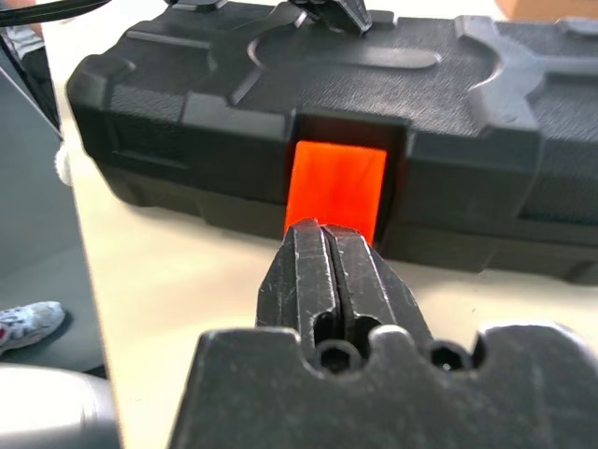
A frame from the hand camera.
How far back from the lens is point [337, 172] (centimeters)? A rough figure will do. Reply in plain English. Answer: The estimated depth of point [337, 172] from the camera is 12cm.
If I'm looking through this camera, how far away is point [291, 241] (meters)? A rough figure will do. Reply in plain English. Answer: Point [291, 241] appears at a camera distance of 0.08m.
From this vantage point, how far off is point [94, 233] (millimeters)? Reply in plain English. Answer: Point [94, 233] appears at a camera distance of 173mm.
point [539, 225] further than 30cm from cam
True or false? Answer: false
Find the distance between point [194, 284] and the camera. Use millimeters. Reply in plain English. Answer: Point [194, 284] lies at roughly 148mm from the camera.
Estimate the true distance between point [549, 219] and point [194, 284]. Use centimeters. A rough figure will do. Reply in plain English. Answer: The direct distance between point [549, 219] and point [194, 284] works out to 13cm.
